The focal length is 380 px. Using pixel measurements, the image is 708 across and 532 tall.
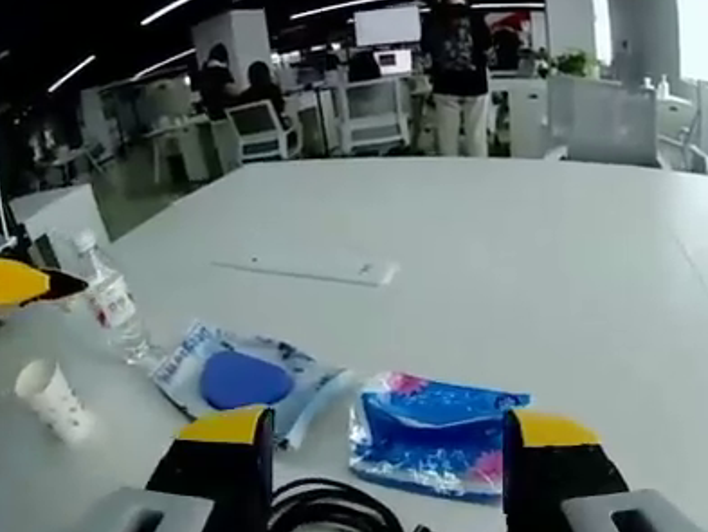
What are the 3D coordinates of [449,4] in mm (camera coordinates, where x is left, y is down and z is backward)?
(-626, -1773, -2081)

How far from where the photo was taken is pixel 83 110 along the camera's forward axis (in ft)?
12.991

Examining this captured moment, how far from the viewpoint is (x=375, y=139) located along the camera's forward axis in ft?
8.917

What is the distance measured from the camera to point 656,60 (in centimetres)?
294.6

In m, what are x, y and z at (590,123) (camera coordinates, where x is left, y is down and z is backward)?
(-1.152, -0.690, -1.509)

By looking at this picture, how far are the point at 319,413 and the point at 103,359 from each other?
331 mm

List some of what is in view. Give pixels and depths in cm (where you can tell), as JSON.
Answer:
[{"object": "small white paper cup", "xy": [51, 397]}, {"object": "blue packets", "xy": [435, 435], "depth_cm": 26.8}]

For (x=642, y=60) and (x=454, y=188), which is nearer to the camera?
(x=454, y=188)

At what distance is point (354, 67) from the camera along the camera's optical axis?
97.84 inches

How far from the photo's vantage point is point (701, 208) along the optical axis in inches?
20.50

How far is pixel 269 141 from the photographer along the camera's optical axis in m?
3.021

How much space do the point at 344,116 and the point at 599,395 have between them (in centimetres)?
268.3

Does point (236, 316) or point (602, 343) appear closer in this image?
point (602, 343)

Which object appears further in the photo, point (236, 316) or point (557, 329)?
point (236, 316)

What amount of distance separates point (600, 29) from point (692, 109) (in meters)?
3.057

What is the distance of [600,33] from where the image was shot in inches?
148.92

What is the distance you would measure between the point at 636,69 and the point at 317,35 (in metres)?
4.181

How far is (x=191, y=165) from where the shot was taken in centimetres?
410.8
